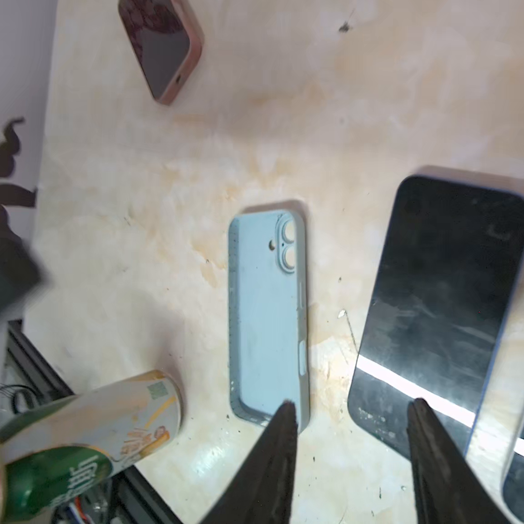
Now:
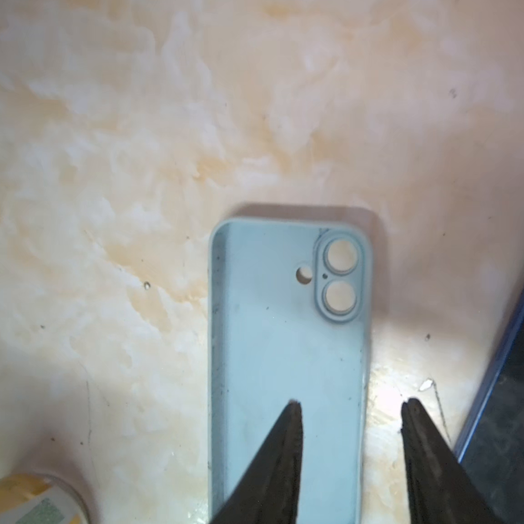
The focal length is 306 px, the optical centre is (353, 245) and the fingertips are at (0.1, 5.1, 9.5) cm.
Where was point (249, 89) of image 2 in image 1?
[247, 145]
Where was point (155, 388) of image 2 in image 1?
[210, 322]
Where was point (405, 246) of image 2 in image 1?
[322, 220]
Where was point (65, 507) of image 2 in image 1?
[169, 389]
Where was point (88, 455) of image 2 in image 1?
[183, 364]
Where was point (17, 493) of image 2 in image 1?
[150, 376]
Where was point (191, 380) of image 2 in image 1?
[224, 315]
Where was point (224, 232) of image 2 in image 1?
[236, 224]
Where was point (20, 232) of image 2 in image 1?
[162, 239]
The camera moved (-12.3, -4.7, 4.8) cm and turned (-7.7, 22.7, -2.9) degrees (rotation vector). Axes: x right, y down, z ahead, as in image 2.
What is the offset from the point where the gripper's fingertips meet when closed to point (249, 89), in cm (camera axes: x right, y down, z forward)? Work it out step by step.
Match in image 1: (247, 145)
Lens distortion: small
With the camera's turn undone = (247, 145) rotated by (7.7, -22.7, 2.9) degrees = (74, 50)
Disparity in x = 74 - 249 = -175 px
Pixels from centre = 74 - 353 = -279 px
Depth = (focal length × move right - pixels from centre × move ahead) / disparity = (306 × (-12.3) - (-279) × 4.8) / (-175) = (-3763.8 - (-1339.2)) / (-175) = -2424.6 / (-175) = 13.9 cm
Right of the camera ≈ -4.7 cm
Down from the camera ≈ -6.6 cm
Offset = (right, down, depth) - fingertips = (-4.7, -6.6, 13.9) - (0.1, 5.1, 9.5) = (-4.8, -11.7, 4.4) cm
Between the fingers? no
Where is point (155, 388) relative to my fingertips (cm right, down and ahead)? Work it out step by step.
Match in image 1: (210, 322)
Lens distortion: small
With the camera's turn undone = (210, 322) rotated by (7.7, -22.7, 2.9) degrees = (20, 284)
Disparity in x = 20 - 155 = -135 px
Pixels from centre = 20 - 353 = -333 px
Depth = (focal length × move right - pixels from centre × move ahead) / disparity = (306 × (-12.3) - (-333) × 4.8) / (-135) = (-3763.8 - (-1598.4)) / (-135) = -2165.4 / (-135) = 16.0 cm
Right of the camera ≈ -10.3 cm
Down from the camera ≈ 7.0 cm
Offset = (right, down, depth) - fingertips = (-10.3, 7.0, 16.0) - (0.1, 5.1, 9.5) = (-10.4, 1.9, 6.5) cm
Between the fingers? no
